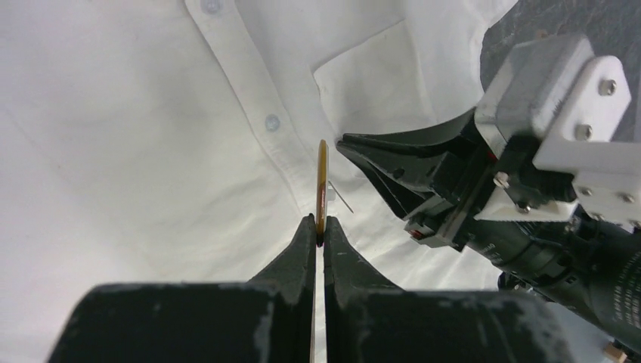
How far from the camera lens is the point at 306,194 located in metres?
0.264

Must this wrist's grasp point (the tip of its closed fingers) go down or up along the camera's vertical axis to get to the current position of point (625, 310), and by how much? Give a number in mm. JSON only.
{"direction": "down", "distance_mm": 35}

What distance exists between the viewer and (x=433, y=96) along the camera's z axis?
12.36 inches

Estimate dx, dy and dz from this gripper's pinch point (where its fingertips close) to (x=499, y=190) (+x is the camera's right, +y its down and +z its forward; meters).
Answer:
(0.082, -0.015, 0.001)

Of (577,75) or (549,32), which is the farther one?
(549,32)

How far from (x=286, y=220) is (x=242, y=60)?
0.123m

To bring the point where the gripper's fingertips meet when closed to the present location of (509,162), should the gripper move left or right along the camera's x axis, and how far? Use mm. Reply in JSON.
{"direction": "right", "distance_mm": 66}

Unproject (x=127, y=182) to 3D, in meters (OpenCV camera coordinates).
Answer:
(-0.127, 0.000, 0.208)

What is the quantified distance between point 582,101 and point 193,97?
203 millimetres

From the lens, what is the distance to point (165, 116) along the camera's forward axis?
0.207 m

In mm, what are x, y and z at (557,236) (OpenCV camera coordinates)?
(123, 28, 171)

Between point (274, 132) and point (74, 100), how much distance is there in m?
0.121

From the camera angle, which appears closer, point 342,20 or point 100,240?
point 100,240

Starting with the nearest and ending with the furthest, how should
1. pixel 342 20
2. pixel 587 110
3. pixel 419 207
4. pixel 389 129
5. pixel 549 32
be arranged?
pixel 587 110 < pixel 419 207 < pixel 342 20 < pixel 389 129 < pixel 549 32

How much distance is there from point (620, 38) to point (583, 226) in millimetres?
462

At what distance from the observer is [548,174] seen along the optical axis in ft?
0.350

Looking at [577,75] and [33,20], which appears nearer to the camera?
[577,75]

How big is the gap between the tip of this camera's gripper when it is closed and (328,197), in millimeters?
127

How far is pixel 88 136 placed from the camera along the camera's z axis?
0.644 ft

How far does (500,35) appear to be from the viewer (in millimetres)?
345

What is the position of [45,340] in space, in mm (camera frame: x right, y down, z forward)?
(-176, 99, 204)

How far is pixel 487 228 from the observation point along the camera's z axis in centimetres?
18.0

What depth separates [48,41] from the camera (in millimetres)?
178

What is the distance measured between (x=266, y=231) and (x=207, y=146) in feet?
0.262

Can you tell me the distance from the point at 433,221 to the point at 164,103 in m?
0.186

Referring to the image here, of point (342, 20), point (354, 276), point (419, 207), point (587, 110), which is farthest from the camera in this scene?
point (342, 20)

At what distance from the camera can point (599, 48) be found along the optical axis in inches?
17.42
